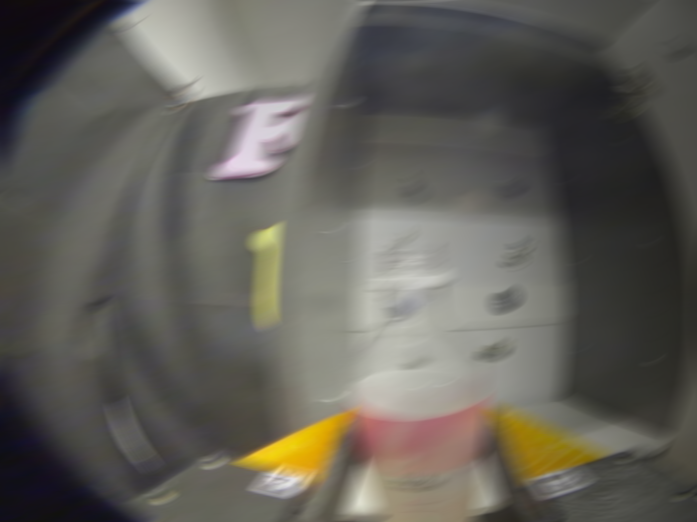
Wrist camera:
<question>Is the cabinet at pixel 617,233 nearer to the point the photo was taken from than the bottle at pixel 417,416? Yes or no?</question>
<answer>No</answer>
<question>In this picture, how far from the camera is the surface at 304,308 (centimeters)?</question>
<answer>19.2 cm</answer>
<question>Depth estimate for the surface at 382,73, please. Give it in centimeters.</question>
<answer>40.8 cm</answer>
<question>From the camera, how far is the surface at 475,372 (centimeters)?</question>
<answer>9.8 cm</answer>
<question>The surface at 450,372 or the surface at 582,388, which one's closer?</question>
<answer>The surface at 450,372</answer>
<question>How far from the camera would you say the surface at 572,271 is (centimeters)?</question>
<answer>40.4 cm</answer>
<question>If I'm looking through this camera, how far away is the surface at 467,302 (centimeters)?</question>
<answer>44.7 cm</answer>
